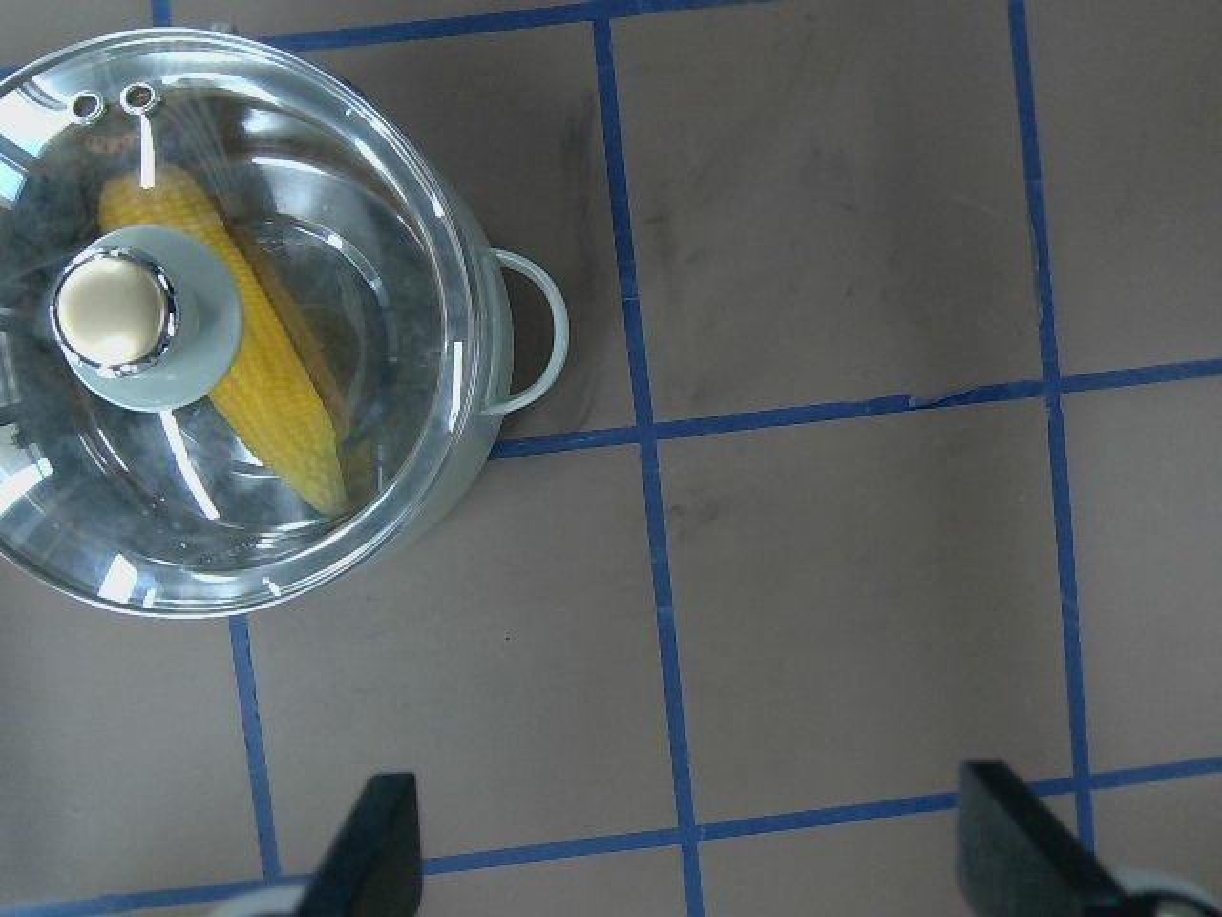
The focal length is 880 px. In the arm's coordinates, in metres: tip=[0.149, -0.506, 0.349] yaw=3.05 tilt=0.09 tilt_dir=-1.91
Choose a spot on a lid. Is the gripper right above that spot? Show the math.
Lid: at (365, 268)
Where the gripper would land: (625, 558)
Gap right in the picture ~ -0.124 m
Gap up in the picture ~ 0.151 m
Picture right, in the arm's axes = (cos(yaw), sin(yaw)) = (cos(3.05), sin(3.05)) = (-0.996, 0.091)
Picture up, in the arm's axes = (-sin(yaw), cos(yaw)) = (-0.091, -0.996)
Move = gap right * picture right + gap up * picture up = -0.124 * (-0.996, 0.091) + 0.151 * (-0.091, -0.996) = (0.110, -0.162) m
Target = tip + move = (0.149, -0.506) + (0.110, -0.162) = (0.259, -0.668) m
Distance to move = sqrt(0.110**2 + (-0.162)**2) = 0.196 m
Lined up (within 0.02 m)? 0.196 >= 0.02, so no
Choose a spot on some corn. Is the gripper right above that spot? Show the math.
Corn: at (270, 392)
Where the gripper would land: (625, 558)
Gap right in the picture ~ -0.163 m
Gap up in the picture ~ 0.091 m
Picture right, in the arm's axes = (cos(yaw), sin(yaw)) = (cos(3.05), sin(3.05)) = (-0.996, 0.091)
Picture up, in the arm's axes = (-sin(yaw), cos(yaw)) = (-0.091, -0.996)
Move = gap right * picture right + gap up * picture up = -0.163 * (-0.996, 0.091) + 0.091 * (-0.091, -0.996) = (0.154, -0.105) m
Target = tip + move = (0.149, -0.506) + (0.154, -0.105) = (0.303, -0.611) m
Distance to move = sqrt(0.154**2 + (-0.105)**2) = 0.186 m
Lined up (within 0.02 m)? 0.186 >= 0.02, so no
